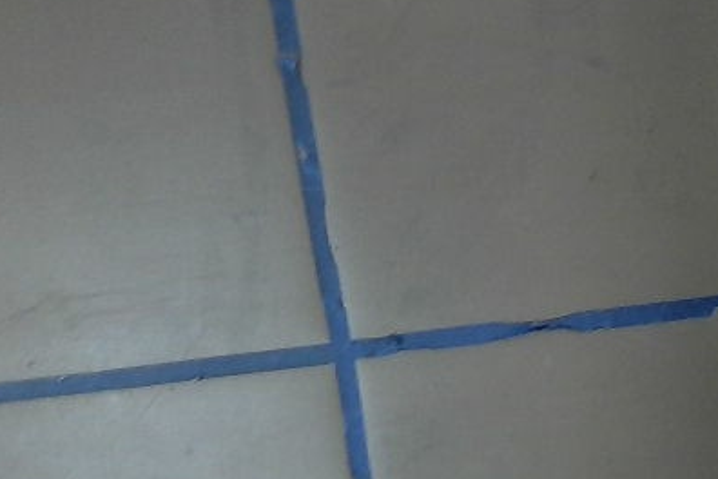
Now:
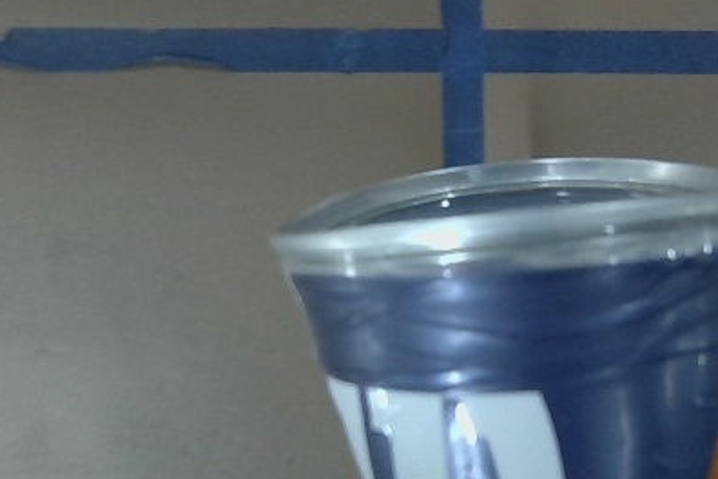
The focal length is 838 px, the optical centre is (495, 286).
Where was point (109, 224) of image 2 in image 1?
out of view
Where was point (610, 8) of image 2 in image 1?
out of view
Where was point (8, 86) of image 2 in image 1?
out of view
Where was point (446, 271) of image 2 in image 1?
out of view
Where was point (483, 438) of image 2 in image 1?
out of view
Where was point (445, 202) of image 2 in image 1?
out of view
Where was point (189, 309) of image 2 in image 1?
out of view
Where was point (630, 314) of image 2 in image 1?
out of view
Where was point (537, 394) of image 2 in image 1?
out of view
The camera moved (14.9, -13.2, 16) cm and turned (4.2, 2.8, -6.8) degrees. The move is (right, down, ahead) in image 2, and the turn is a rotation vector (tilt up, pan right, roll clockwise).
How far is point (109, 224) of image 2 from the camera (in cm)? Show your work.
In image 1: out of view, so can't triangulate
Estimated depth ≈ 19.5 cm
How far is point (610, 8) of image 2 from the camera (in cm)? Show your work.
In image 1: out of view, so can't triangulate
Estimated depth ≈ 18.9 cm
